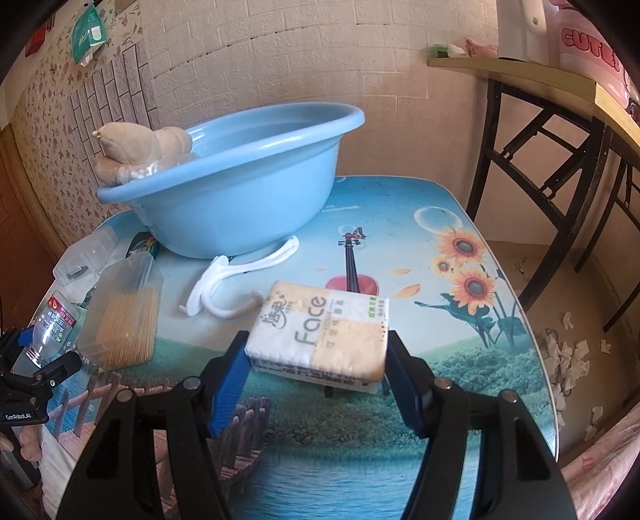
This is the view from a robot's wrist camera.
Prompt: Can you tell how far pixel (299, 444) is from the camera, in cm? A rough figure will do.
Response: Approx. 9 cm

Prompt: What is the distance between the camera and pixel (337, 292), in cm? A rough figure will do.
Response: Approx. 12 cm

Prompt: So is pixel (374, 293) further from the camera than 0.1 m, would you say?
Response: Yes

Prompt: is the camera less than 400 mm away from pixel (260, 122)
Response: Yes

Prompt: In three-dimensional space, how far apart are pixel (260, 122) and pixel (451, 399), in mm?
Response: Approx. 342 mm

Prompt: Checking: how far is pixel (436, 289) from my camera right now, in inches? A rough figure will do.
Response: Approx. 6 in

